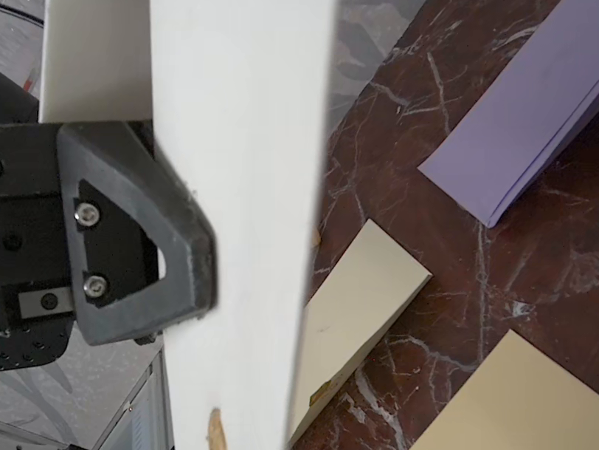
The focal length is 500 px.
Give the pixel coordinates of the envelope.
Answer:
[247, 149]

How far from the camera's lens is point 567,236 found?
335 mm

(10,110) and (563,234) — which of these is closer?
(10,110)

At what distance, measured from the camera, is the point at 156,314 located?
120 millimetres

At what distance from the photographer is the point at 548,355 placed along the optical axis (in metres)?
0.304

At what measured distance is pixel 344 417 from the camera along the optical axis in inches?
15.67

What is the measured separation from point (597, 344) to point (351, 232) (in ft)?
0.857

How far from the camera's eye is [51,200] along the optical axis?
0.526ft

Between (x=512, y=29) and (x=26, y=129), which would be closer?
(x=26, y=129)

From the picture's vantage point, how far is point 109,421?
0.790 metres

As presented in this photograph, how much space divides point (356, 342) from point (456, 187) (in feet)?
0.469

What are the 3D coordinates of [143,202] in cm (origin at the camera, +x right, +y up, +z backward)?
(-3.8, 0.5, -11.7)

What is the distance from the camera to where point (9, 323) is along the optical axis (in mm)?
159

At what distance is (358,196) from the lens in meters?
0.539

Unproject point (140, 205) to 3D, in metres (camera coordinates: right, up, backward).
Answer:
(-0.039, 0.004, -0.118)

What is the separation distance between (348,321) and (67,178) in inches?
13.25

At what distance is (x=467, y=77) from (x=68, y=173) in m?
0.430
